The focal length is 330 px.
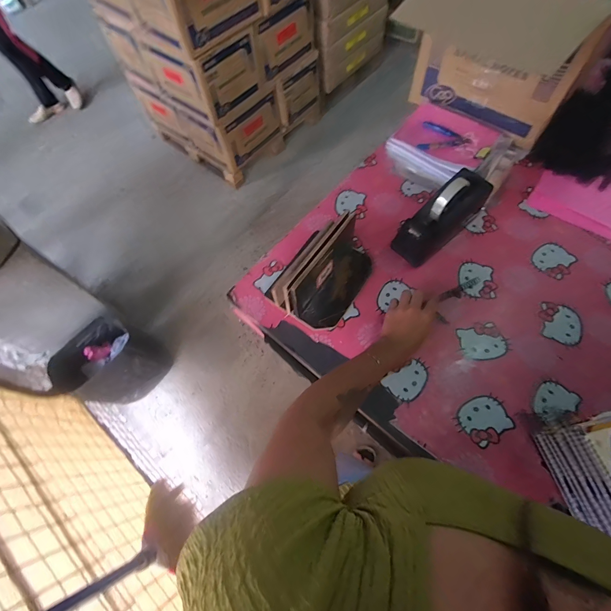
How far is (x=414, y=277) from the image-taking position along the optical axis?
688mm

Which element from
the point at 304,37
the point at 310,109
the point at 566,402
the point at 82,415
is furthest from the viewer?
the point at 310,109

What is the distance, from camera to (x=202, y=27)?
132.3 centimetres

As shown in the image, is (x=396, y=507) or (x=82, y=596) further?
(x=82, y=596)

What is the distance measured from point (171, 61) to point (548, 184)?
158.3 cm

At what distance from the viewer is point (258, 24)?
1498 mm

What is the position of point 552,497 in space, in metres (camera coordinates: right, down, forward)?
(0.380, 0.295, 0.512)

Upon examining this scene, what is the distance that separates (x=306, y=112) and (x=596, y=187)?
5.758ft

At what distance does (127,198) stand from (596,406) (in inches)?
93.43

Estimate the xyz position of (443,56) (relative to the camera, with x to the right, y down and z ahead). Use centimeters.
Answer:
(31.7, -57.1, 76.3)

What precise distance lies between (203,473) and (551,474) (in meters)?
1.262

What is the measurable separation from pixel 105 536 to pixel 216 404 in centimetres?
72.7

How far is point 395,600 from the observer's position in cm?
16.0

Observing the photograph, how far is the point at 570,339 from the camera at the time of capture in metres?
0.621

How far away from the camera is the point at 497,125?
2.669 feet

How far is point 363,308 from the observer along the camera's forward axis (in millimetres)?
659

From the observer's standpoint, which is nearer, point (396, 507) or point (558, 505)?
point (396, 507)

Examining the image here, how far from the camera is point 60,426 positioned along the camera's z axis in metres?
1.027

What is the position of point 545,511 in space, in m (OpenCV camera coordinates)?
(0.185, 0.159, 0.256)

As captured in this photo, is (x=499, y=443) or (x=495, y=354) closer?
(x=499, y=443)

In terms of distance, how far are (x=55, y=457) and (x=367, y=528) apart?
1021mm

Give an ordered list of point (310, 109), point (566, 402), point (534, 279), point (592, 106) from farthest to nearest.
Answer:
1. point (310, 109)
2. point (592, 106)
3. point (534, 279)
4. point (566, 402)

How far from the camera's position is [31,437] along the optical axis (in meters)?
0.866
